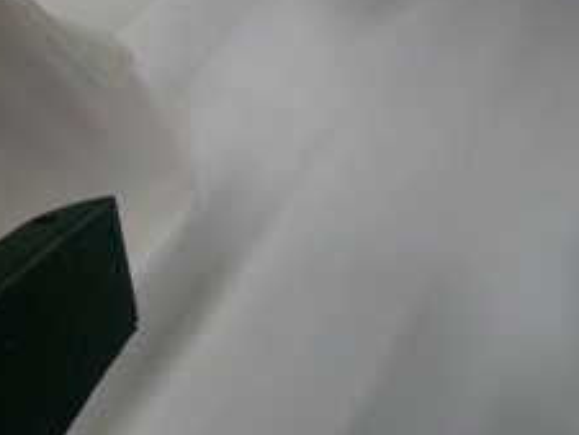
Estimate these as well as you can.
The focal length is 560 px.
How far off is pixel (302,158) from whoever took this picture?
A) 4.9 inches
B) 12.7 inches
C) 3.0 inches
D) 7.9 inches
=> D
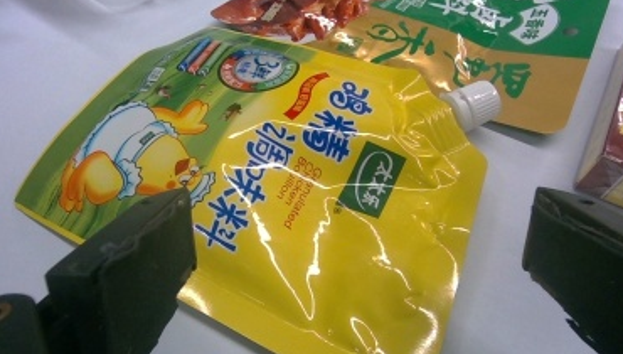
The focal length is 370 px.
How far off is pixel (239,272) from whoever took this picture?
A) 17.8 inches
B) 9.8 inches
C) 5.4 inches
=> C
